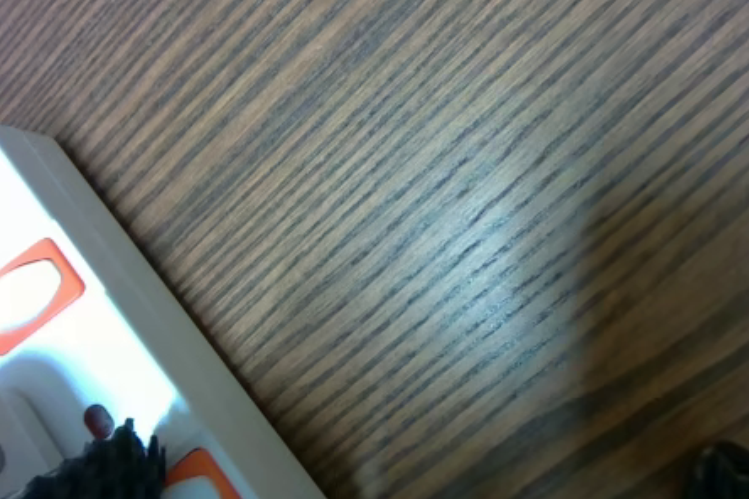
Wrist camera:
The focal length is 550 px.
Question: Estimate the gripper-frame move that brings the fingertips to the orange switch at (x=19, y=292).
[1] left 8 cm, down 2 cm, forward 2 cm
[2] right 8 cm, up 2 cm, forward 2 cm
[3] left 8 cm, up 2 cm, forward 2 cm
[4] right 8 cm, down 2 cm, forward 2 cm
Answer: 3

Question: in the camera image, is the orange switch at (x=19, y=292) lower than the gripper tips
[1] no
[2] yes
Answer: 1

